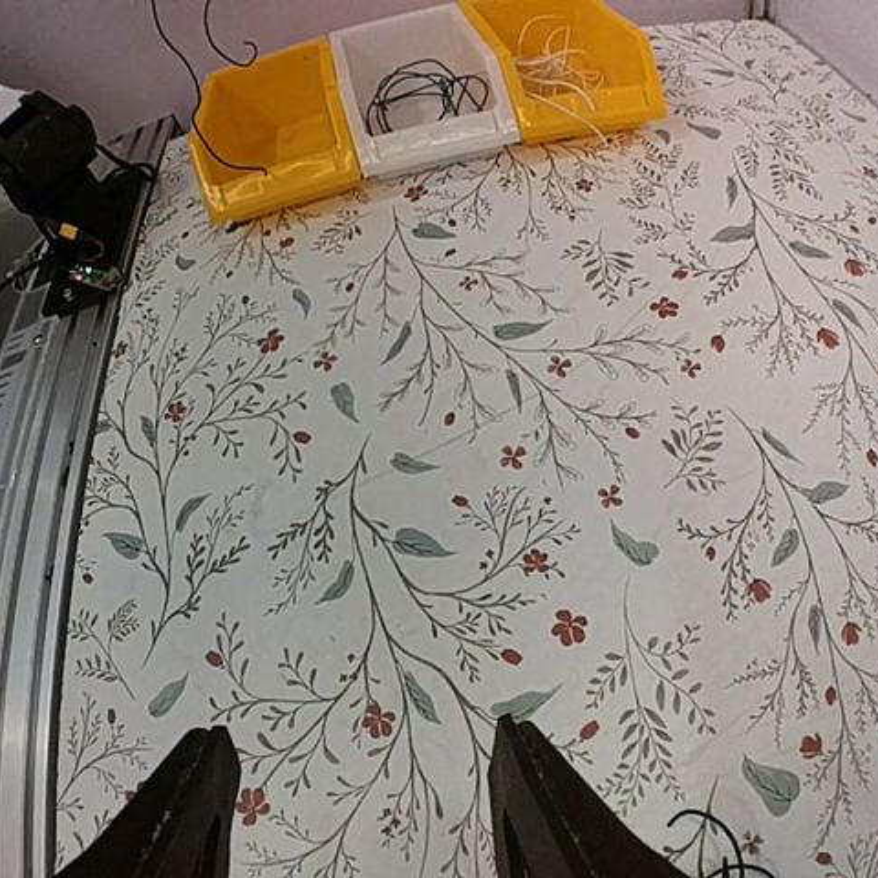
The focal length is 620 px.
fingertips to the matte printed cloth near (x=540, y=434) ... 249 mm
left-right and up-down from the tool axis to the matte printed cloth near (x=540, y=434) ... right by 99 mm / down by 47 mm
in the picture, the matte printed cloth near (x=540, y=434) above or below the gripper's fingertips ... above
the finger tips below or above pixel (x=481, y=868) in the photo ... above
